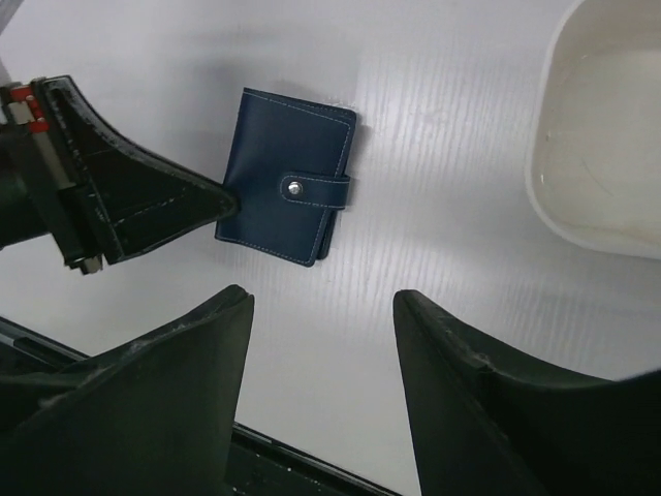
Grasp planning: width of the card holder at pixel [287, 180] (inches)? Format: JSON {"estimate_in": 3.3}
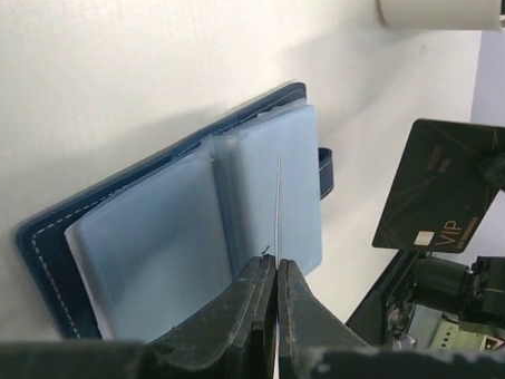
Grasp planning: width of the black credit card at pixel [439, 200] (inches)? Format: JSON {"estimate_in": 2.0}
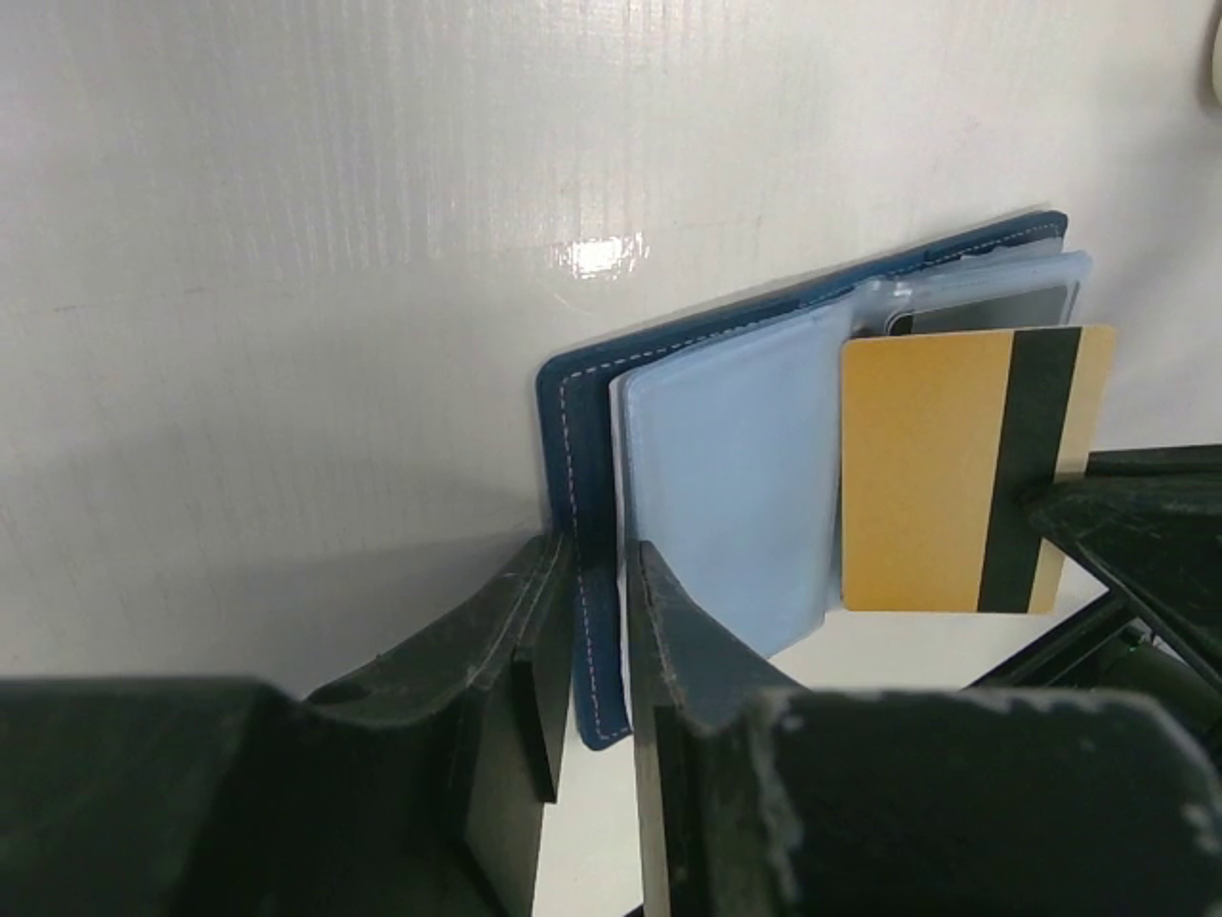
Grasp planning: width of the tan credit card at pixel [961, 421] (inches)? Format: JSON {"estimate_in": 2.2}
